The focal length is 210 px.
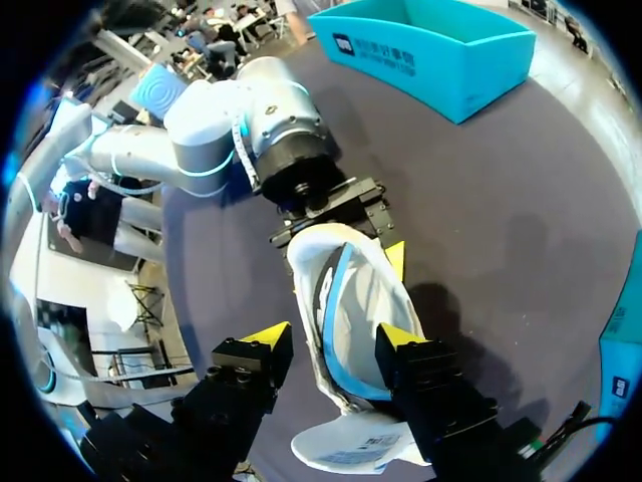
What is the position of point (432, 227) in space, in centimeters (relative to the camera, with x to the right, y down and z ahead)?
(11.3, -2.2, 22.5)

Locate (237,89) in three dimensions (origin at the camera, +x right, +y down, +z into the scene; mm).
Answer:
(-131, -210, 203)

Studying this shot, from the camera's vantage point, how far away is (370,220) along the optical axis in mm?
207

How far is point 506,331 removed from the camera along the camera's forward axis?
167 mm

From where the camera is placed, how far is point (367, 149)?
0.905ft

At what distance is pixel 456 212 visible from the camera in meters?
0.217

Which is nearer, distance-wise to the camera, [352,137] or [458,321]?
[458,321]

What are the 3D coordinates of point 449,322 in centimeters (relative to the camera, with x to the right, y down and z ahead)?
(12.6, 8.3, 19.6)

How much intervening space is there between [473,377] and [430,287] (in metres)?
0.125

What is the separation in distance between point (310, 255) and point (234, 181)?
12.03 inches

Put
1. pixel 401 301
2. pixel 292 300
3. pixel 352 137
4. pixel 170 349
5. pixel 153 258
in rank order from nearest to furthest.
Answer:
pixel 401 301, pixel 292 300, pixel 352 137, pixel 153 258, pixel 170 349

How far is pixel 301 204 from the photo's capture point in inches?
8.33

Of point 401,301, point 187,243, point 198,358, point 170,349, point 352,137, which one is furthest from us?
point 170,349

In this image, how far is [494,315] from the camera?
17.8 centimetres

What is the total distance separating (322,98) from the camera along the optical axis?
33.5 cm

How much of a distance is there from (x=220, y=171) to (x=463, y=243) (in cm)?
34.9

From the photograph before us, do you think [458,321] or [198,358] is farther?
[198,358]

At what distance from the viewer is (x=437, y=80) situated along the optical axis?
0.625 ft

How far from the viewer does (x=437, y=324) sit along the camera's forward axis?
0.659 feet

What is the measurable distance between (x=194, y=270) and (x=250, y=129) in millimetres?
300

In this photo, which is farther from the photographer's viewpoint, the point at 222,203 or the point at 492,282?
the point at 222,203

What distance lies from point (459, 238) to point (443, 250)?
25 mm

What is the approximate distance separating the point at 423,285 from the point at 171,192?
27.12 inches
